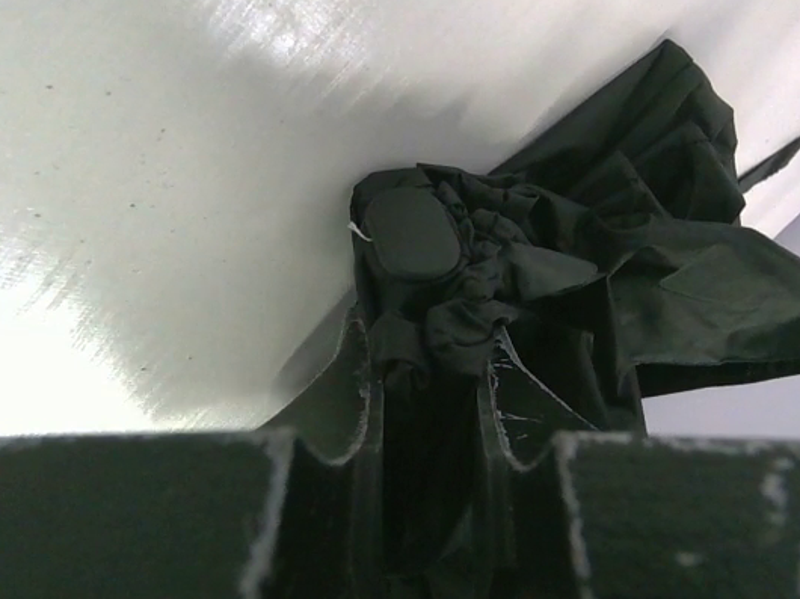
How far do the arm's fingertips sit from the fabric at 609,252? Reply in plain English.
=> 54 millimetres from the fingertips.
